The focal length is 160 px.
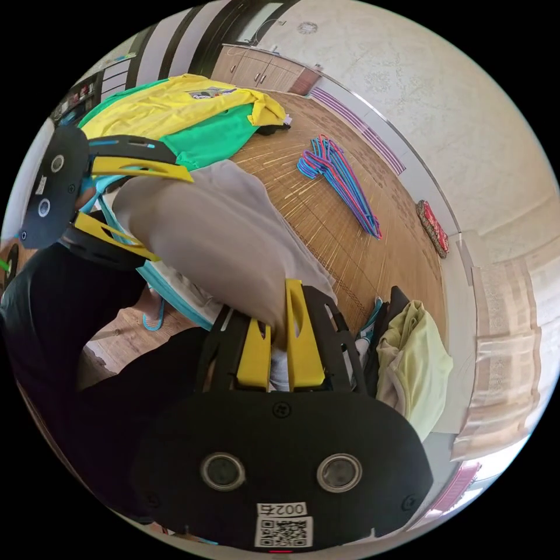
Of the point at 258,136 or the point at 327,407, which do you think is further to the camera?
the point at 258,136

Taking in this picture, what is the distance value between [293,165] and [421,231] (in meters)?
1.600

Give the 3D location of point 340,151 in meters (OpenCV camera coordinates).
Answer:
(0.288, -0.638, 0.608)

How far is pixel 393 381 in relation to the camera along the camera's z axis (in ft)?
0.700

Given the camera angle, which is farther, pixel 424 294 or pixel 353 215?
pixel 424 294

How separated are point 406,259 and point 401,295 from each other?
0.577 meters

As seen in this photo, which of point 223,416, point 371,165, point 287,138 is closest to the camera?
point 223,416

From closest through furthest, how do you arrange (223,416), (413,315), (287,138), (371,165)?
1. (223,416)
2. (413,315)
3. (287,138)
4. (371,165)

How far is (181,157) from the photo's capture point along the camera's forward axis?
257mm

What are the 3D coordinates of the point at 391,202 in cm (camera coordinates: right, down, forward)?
(81.8, -59.6, 95.8)

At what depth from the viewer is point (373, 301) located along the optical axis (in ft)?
1.608

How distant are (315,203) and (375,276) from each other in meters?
0.332

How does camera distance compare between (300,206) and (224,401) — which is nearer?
(224,401)

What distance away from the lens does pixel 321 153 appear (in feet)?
1.777

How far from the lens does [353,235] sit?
53.0 cm

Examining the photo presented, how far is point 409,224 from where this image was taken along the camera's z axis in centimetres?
105.0

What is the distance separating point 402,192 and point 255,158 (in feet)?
6.050

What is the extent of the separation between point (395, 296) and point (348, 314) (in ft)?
0.472

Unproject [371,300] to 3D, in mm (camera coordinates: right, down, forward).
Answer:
(294, 54, 484)

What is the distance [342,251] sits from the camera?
0.471m

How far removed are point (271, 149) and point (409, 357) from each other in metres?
0.696

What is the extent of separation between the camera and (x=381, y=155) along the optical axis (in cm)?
142.9

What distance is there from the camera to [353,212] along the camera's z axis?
57.8 centimetres
